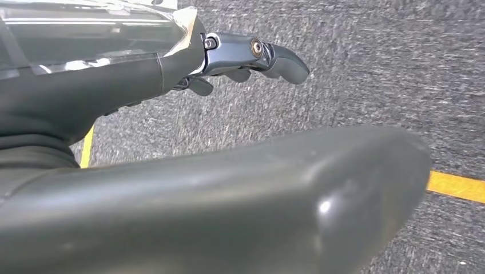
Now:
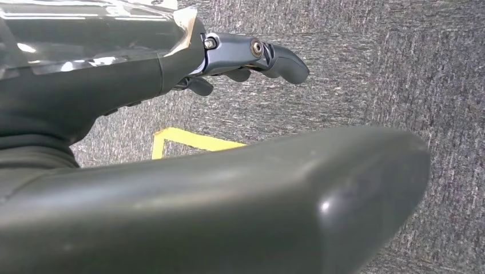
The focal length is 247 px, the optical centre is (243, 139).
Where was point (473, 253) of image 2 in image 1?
out of view
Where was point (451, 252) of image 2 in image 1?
out of view
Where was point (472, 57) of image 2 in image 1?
out of view
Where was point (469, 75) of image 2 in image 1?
out of view
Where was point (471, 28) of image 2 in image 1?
out of view
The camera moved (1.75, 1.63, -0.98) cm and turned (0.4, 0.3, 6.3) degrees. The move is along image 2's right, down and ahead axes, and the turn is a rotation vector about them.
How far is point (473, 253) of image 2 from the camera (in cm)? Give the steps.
Same point in image 1: out of view, so can't triangulate
Depth by eye ~ 36.5 cm
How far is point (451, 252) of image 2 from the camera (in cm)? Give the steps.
Same point in image 1: out of view, so can't triangulate
Depth by eye ~ 37.4 cm
